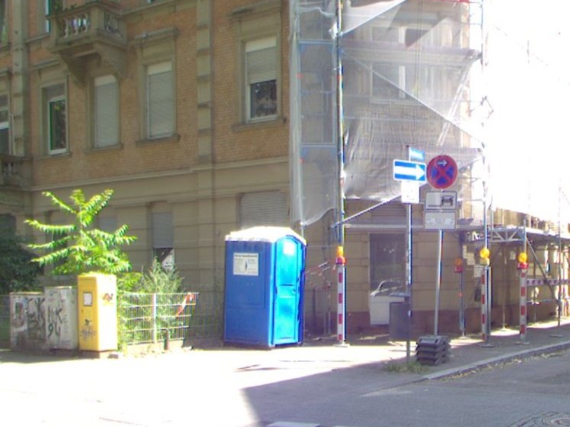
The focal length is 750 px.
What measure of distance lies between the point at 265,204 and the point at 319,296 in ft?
9.43

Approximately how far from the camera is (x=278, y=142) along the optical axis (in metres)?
18.6

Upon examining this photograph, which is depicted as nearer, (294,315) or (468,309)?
(294,315)

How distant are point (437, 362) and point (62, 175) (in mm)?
15203

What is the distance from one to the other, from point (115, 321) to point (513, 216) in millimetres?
12493

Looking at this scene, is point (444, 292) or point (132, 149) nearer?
point (444, 292)

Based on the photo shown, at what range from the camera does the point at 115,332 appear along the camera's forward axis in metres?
12.7

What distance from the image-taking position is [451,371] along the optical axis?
38.6 ft

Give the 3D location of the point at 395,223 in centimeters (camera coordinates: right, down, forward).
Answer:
(230, 21, 1531)

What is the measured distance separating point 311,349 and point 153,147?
917 cm

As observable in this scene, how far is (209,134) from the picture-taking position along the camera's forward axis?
780 inches

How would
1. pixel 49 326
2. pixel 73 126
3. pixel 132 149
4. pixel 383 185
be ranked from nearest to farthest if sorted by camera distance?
pixel 49 326, pixel 383 185, pixel 132 149, pixel 73 126

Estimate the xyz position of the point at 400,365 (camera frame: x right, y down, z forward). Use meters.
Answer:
(1.91, 2.41, 12.06)

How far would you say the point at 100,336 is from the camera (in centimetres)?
1251

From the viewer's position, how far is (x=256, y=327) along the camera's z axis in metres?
14.2

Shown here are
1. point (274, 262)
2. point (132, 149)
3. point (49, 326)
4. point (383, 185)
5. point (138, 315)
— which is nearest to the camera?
point (49, 326)

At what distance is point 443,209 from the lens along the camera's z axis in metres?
12.8

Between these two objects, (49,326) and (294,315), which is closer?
(49,326)

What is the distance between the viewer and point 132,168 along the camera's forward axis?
2191cm

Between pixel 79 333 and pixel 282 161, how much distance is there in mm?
7251

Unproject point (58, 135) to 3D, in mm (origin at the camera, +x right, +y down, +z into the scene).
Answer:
(-7120, -2325, 24870)

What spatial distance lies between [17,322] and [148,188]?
7.99 metres

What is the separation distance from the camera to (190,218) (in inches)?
805
